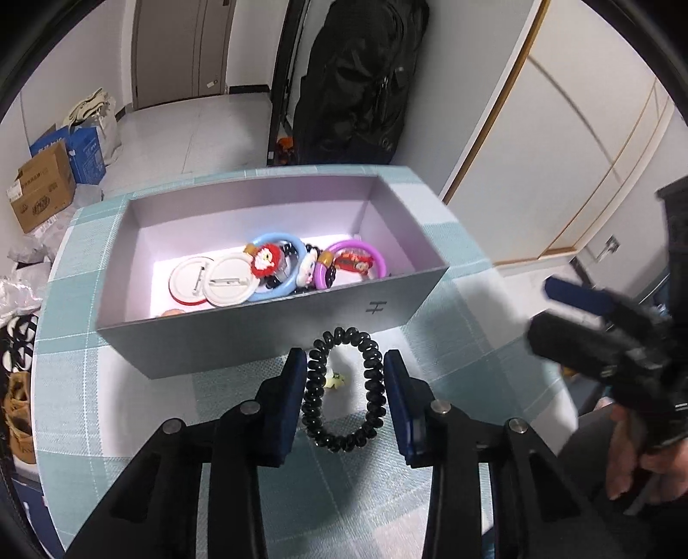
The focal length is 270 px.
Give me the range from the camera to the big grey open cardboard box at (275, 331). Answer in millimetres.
It's about 130 millimetres away.
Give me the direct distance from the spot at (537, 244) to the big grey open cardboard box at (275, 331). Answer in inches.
That's roughly 41.0 inches.
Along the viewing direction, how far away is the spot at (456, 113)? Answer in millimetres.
Looks like 320 millimetres.
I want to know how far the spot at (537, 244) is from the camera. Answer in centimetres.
Its depth is about 79.8 centimetres.
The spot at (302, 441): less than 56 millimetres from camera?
No
